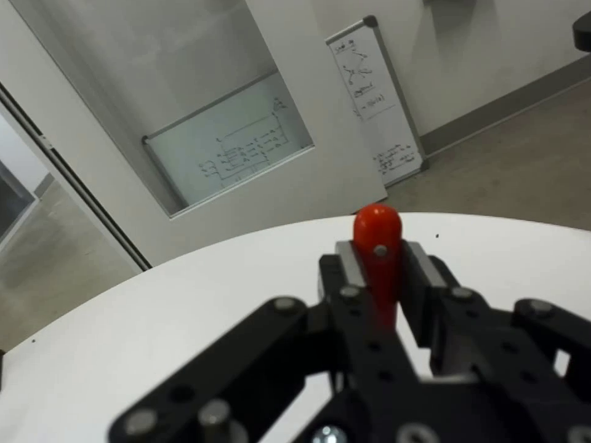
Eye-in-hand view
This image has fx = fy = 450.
Is the whiteboard at [376, 104] or the surface at [7, 87] the nearer one?
A. the surface at [7, 87] B. the whiteboard at [376, 104]
A
camera to the surface at [380, 59] distance pls
A. 3.98 m B. 2.52 m C. 1.60 m
C
Am I right that the surface at [53, 376] is closer to the camera than the surface at [162, 58], or not?
A. Yes B. No
A
What depth would a depth sensor at the camera report for the surface at [20, 224]?
A. 3.67 m B. 2.42 m
A
What's the distance from my viewpoint to the surface at [76, 174]?
A. 0.61 m B. 1.60 m C. 0.99 m
B
Please report the distance between the lens and the surface at [297, 129].
A. 2.47 m B. 1.67 m
B
